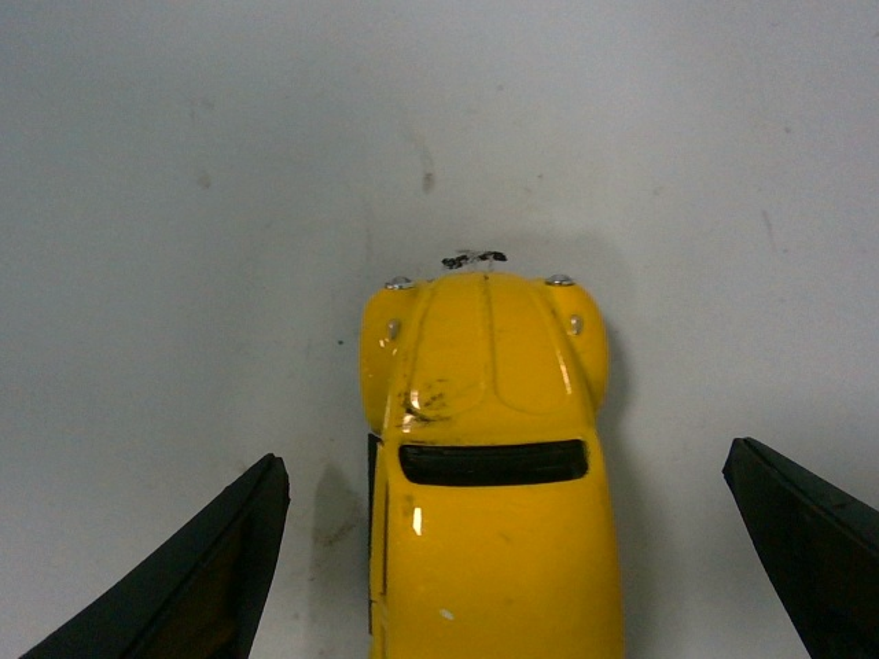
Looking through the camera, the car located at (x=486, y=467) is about 3.4 inches away.
